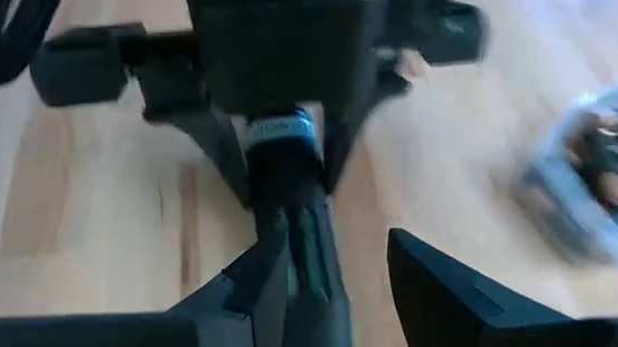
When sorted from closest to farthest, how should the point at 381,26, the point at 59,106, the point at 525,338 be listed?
the point at 525,338
the point at 381,26
the point at 59,106

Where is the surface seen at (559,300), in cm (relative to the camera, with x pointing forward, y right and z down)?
(19.8, 14.2, 7.2)

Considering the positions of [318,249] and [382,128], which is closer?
[318,249]

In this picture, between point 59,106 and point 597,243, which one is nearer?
point 59,106

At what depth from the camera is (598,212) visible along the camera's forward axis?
0.583ft

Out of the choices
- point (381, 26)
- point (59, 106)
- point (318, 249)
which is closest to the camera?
point (381, 26)

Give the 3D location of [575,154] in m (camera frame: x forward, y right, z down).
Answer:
(0.208, 0.157, -0.011)

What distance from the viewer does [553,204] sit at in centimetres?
20.3

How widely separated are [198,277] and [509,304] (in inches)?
6.25

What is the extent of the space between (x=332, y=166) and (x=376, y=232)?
0.162 feet

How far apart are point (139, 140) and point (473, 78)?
0.785ft

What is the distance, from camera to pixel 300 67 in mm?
90

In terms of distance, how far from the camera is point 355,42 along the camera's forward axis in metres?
0.088

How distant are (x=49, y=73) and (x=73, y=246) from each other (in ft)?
0.326

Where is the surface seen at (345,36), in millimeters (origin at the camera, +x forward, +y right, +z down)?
(87, 9, -33)

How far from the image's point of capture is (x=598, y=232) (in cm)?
17.8

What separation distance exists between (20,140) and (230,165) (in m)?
0.138

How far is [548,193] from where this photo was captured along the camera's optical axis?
0.662 feet

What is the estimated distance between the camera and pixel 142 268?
18.5 cm

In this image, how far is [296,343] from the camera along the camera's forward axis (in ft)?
0.472

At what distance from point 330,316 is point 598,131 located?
20.0 cm

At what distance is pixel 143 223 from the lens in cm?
19.6

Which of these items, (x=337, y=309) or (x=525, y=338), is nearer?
(x=525, y=338)
